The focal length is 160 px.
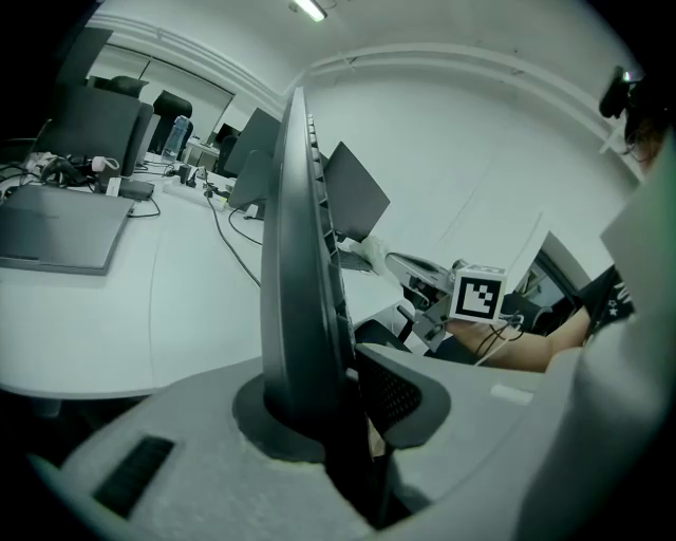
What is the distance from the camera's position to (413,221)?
46.29 inches

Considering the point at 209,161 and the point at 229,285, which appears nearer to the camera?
the point at 229,285

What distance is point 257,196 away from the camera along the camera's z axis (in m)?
0.574

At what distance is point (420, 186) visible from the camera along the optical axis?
1.158m

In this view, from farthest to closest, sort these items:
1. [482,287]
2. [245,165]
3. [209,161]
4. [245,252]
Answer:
[209,161]
[245,165]
[245,252]
[482,287]

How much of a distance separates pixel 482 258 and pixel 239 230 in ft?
4.616

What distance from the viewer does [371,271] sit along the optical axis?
1090 mm

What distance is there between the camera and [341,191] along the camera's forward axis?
724 millimetres

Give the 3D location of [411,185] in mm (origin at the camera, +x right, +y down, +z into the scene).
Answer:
(621, -702, 1203)

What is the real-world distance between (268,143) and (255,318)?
2.591 ft

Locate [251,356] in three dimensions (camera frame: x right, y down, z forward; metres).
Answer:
(-0.130, 0.134, 0.204)

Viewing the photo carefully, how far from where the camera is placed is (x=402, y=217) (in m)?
1.224

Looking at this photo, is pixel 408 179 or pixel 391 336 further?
pixel 408 179

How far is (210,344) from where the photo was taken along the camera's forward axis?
176 millimetres

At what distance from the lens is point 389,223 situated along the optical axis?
1278 millimetres

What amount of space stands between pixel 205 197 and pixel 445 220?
4.652 feet

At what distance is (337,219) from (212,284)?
683mm

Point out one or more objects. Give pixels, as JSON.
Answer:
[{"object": "keyboard", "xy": [300, 263]}]
